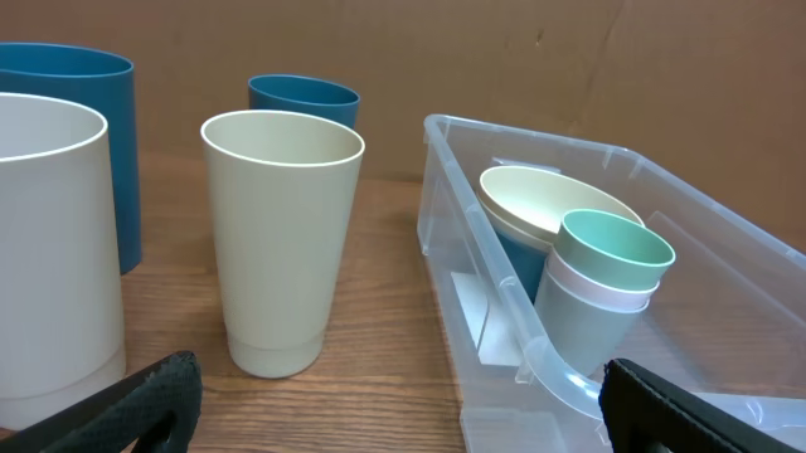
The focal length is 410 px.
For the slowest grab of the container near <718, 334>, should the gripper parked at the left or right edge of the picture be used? left
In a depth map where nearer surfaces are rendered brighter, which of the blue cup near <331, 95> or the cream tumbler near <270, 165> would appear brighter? the cream tumbler
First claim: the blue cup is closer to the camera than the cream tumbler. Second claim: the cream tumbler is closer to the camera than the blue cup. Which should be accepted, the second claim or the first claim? the second claim
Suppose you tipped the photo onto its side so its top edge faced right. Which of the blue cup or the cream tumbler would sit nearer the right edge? the blue cup
